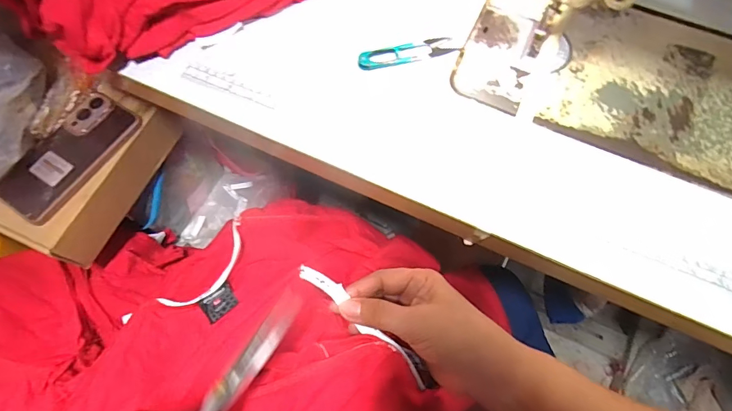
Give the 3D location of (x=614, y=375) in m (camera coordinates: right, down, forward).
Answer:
(0.575, 0.394, 0.946)

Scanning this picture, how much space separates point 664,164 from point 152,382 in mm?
520

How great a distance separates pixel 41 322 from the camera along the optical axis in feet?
1.691

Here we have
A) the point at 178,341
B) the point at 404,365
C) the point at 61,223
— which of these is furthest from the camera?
the point at 61,223

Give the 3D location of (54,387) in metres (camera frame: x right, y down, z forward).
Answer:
(-0.345, 0.203, 0.471)

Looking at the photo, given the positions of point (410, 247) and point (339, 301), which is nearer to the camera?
point (339, 301)

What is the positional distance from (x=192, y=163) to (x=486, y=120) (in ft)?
1.759

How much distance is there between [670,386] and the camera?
851mm

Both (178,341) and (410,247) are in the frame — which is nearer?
(178,341)

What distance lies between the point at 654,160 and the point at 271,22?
1.275ft

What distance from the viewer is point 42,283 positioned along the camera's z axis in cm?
53.1

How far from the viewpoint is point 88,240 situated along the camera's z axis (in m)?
0.509

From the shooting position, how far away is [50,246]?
0.463m

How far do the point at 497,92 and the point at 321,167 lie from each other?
0.597ft

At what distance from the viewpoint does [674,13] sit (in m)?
0.429

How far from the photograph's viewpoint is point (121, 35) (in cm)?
38.9

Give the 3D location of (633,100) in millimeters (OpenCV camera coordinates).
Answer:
(252, -98, 389)

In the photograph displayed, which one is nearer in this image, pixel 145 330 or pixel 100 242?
pixel 145 330

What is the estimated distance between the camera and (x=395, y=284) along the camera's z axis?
1.033ft

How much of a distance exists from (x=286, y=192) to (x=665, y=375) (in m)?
0.865

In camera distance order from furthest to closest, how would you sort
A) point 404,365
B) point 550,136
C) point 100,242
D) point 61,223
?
point 100,242 → point 61,223 → point 550,136 → point 404,365

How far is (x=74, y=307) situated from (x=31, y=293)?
50mm

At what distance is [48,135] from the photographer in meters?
0.498
